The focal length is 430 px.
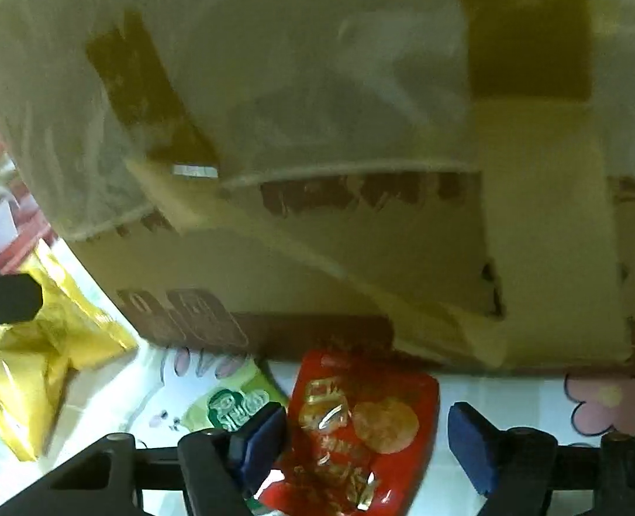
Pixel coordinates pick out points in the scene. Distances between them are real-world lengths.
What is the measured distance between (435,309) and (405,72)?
0.281 feet

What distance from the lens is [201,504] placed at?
0.208 ft

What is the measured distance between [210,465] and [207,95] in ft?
0.324

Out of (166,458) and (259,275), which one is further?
(259,275)

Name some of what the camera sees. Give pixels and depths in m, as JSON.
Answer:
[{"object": "cardboard box", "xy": [366, 152], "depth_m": 0.117}, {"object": "red snack packet", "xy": [366, 439], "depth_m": 0.149}]

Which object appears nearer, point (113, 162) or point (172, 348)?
point (113, 162)

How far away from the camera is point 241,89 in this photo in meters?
0.115

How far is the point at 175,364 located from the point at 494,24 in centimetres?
23.7

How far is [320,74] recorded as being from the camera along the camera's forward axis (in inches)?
4.14

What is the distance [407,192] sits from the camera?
12.1cm

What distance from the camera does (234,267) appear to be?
0.574 feet

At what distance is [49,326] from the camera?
0.241 metres

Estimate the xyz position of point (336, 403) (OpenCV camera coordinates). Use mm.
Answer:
(7, 55, 160)

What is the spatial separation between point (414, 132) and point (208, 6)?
0.065 m

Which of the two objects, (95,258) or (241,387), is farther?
(95,258)

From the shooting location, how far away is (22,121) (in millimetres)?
155

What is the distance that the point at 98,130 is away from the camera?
144mm

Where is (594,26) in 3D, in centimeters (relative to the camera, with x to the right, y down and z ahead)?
(5.8, -5.3, 7.2)
